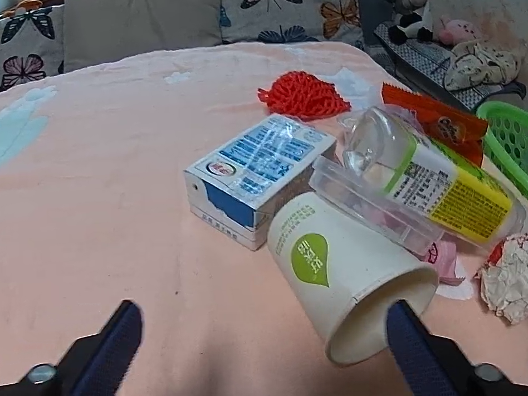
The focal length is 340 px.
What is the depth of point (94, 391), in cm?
6.9
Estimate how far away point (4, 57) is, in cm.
88.5
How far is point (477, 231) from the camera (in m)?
0.196
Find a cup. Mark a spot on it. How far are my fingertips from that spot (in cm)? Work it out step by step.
Where the fingertips would meet: at (259, 301), depth ≈ 13.1 cm
Cup: at (343, 271), depth ≈ 14.6 cm
Forward = object depth - fingertip depth = 14.6 - 13.1 = 1.5 cm
Right of the fingertips ≈ 3.7 cm
Down from the fingertips ≈ -0.9 cm
Total distance = √(forward² + right² + down²) = √(1.5² + 3.7² + (-0.9)²) = 4.1 cm
